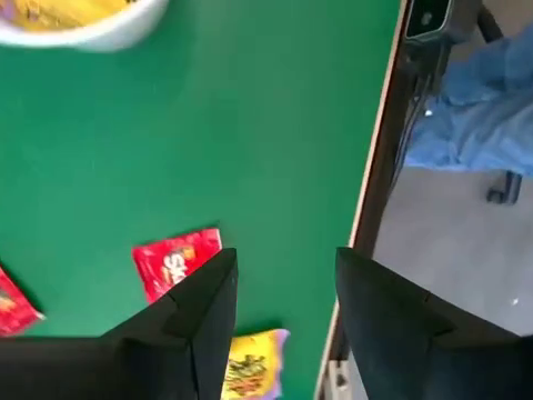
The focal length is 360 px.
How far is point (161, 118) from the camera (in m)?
0.276
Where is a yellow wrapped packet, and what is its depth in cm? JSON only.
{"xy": [254, 365], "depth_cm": 31.2}
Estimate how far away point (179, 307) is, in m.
0.068
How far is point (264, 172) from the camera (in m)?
0.299
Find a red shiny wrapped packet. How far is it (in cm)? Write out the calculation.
Pixel: (174, 261)
Endpoints: (139, 276), (221, 247)
Span in pixels = sqrt((221 - 139)**2 + (276 - 247)**2) = 87 px
Actual span ~ 7.1 cm
Distance from the camera = focal length * actual span / span in pixels = 360 * 7.1 / 87 = 29.4 cm
